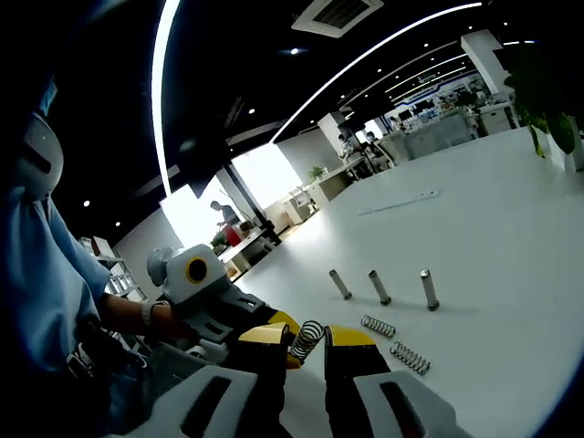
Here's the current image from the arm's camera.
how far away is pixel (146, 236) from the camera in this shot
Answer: 3522 mm.
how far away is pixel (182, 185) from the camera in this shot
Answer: 3957 mm.
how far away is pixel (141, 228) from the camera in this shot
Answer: 3478 mm.
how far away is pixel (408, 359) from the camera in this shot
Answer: 145 mm.
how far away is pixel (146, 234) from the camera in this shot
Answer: 3526 mm.
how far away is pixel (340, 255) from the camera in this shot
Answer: 472 mm.
